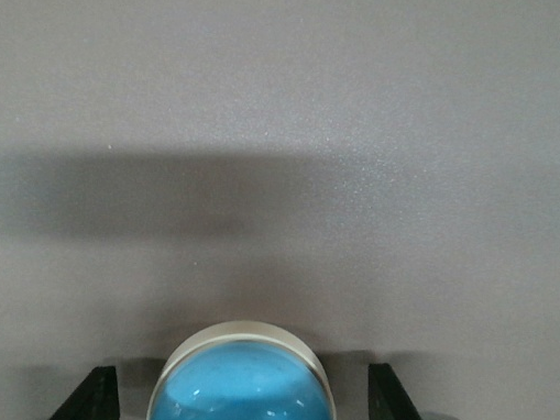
Q1. What distance is the surface at 118,83 from the camera at? I need it in inches. Leave out the unit.
A1. 5.6

Q2. The surface at 232,401 vs the surface at 251,222, which is nearer the lens?
A2. surface at 232,401

Q3. Estimate the camera's range to the surface at 559,365. I need it in inches. Leave out the unit.
A3. 6.2

Q4. How far off is the surface at 96,113 from whoever took this picture? I need it in inches. Leave out the unit.
A4. 5.6

Q5. How far off is the surface at 452,401 from whoever took this picture? I need it in inches. Leave out the unit.
A5. 6.2

Q6. Tell me the distance from the viewpoint to the surface at 56,86. I need it in inches. Leave out the unit.
A6. 5.6

Q7. How long would a straight line from the surface at 232,401 to the surface at 118,83 be? I need it in inches. Leave out the unit.
A7. 4.3

